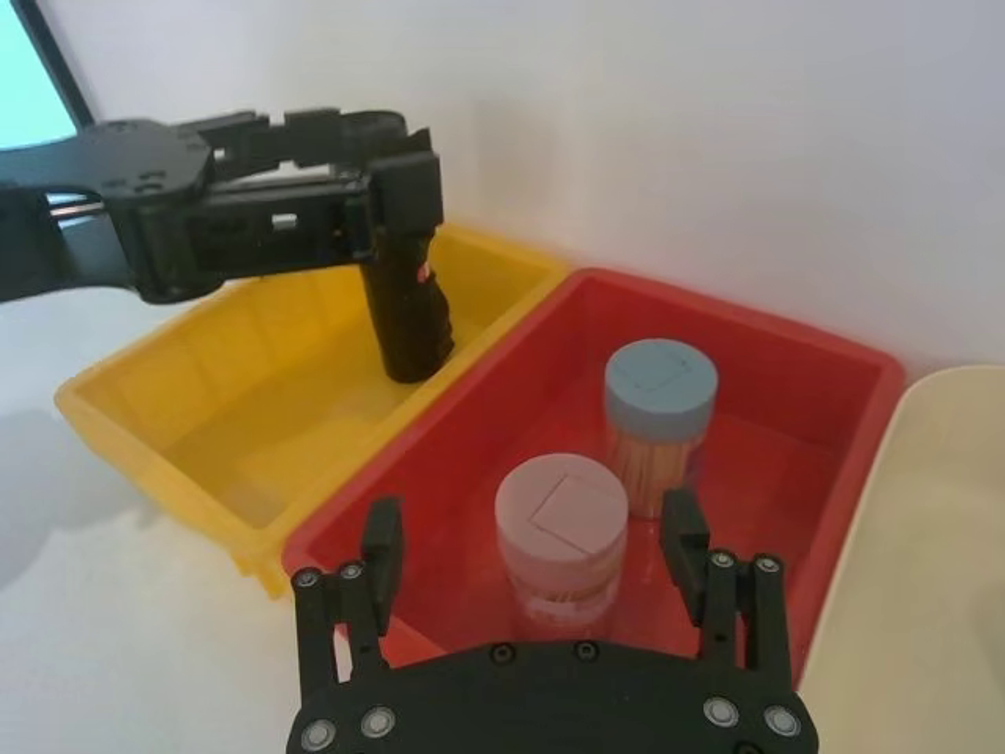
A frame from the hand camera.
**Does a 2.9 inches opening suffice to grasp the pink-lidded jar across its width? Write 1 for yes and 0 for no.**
1

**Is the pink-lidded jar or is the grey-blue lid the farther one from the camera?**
grey-blue lid

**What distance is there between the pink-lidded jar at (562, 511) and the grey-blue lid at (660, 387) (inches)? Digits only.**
3

